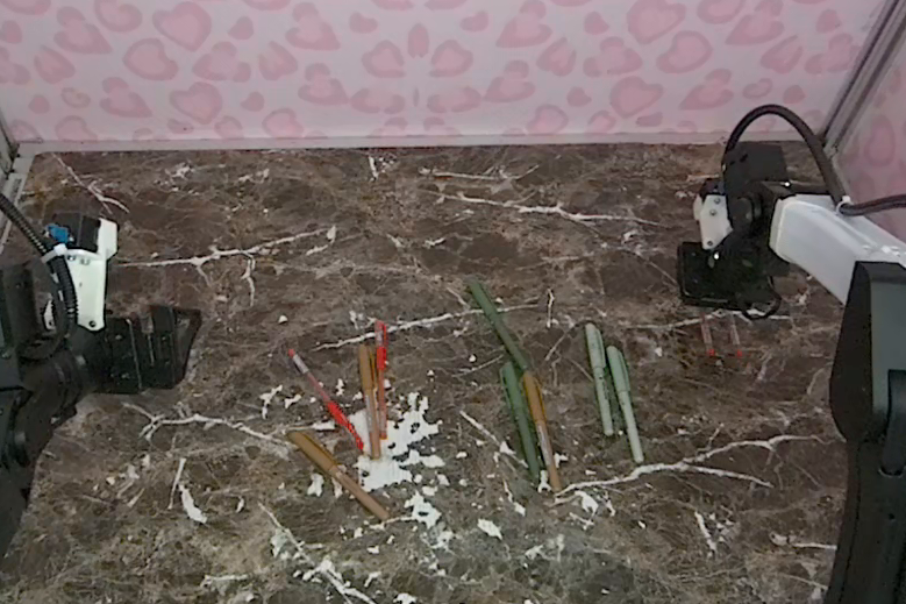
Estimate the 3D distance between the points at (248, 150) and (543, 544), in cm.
65.1
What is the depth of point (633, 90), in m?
1.21
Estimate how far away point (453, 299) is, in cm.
106.8
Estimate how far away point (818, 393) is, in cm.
97.8
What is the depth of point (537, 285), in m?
1.08
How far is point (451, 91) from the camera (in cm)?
120.4
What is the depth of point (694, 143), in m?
1.23
